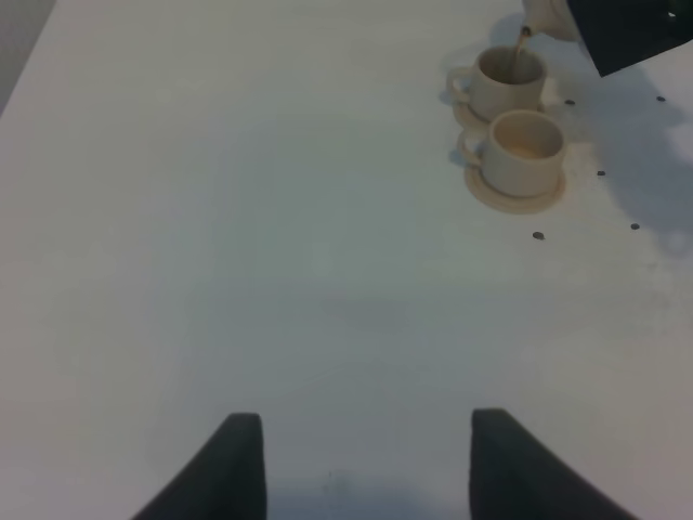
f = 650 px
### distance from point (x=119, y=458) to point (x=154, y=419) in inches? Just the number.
0.9

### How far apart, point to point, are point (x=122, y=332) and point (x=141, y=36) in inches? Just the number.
9.9

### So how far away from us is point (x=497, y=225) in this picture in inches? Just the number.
15.3

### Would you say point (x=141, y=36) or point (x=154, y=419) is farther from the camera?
point (x=141, y=36)

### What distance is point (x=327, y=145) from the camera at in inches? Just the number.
16.7

